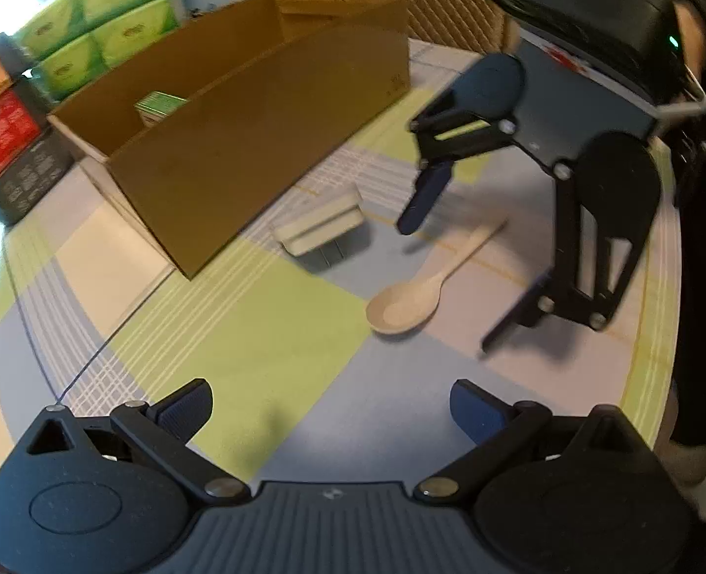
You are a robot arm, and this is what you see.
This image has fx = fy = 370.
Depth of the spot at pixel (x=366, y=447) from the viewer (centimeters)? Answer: 20.0 cm
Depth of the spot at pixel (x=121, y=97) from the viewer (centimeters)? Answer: 31.0 cm
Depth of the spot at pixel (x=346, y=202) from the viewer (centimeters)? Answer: 23.7 cm
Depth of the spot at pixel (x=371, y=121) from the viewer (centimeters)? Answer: 37.3 cm
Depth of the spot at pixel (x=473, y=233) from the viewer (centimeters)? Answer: 27.3 cm
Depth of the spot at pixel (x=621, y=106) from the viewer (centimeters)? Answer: 11.7 cm
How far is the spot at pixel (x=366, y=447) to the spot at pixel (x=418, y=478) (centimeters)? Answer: 3.6 cm
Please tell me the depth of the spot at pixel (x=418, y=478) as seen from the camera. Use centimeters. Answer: 18.7 cm
